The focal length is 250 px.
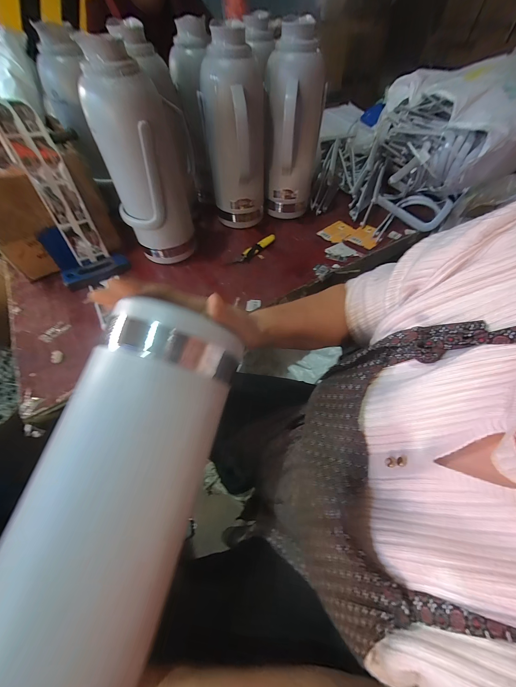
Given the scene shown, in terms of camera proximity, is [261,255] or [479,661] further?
[261,255]

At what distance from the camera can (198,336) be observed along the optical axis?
0.209 m

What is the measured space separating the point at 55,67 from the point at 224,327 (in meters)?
0.690

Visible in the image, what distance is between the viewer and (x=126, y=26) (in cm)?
47.5

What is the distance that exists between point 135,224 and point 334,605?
2.181 ft

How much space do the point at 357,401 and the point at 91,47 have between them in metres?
0.605

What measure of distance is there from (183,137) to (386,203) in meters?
0.556

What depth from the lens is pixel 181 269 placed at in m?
0.613

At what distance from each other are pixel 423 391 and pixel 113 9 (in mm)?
1415

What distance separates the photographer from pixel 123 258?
0.601 metres

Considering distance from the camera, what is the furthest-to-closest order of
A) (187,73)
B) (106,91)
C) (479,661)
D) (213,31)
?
(187,73)
(213,31)
(106,91)
(479,661)

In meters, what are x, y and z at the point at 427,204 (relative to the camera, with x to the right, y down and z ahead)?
(0.481, -0.394, 0.701)

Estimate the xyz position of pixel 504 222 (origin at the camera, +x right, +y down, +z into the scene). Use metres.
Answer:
(0.178, -0.088, 0.179)

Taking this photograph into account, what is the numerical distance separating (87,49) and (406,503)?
67.8cm

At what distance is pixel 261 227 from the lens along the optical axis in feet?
2.299

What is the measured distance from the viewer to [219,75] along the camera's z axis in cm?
48.5

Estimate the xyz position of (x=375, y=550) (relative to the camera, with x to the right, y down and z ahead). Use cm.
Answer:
(8.7, 15.3, 18.9)

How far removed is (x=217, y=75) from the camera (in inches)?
19.09

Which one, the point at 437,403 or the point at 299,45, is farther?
the point at 299,45

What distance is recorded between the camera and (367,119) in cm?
107.8

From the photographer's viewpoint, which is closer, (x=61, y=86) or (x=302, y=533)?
(x=302, y=533)

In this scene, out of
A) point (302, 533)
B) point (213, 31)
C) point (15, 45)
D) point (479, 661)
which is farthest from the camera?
point (15, 45)

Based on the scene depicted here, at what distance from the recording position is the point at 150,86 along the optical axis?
40.3cm
